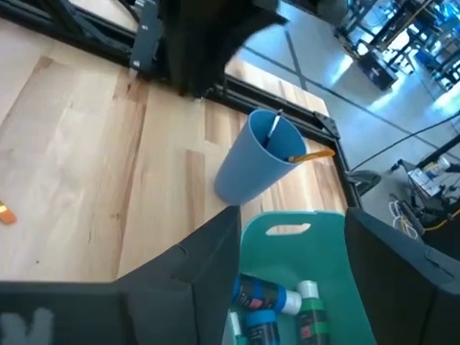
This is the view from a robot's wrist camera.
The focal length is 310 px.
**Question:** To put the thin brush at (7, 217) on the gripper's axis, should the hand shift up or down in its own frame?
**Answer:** down

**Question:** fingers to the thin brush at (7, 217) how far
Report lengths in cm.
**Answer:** 30.0 centimetres

